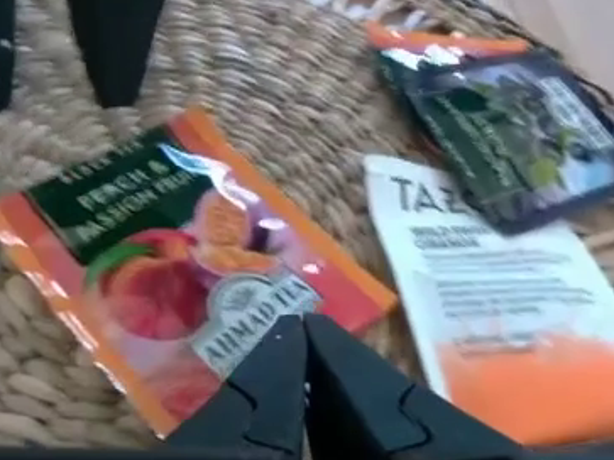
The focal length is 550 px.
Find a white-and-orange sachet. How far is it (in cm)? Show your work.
Pixel: (525, 325)
Edge pixels: (416, 164), (584, 438)
Size in pixels = √((584 - 416)² + (438 - 164)²) = 321 px
Real size ≈ 8.3 cm
Depth = focal length × real size / size in pixels = 550 × 8.3 / 321 = 14.2 cm
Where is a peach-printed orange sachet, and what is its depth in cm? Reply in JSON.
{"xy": [185, 266], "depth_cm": 12.7}
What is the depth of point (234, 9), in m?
0.20
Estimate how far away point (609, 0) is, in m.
0.28
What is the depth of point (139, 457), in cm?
3.5
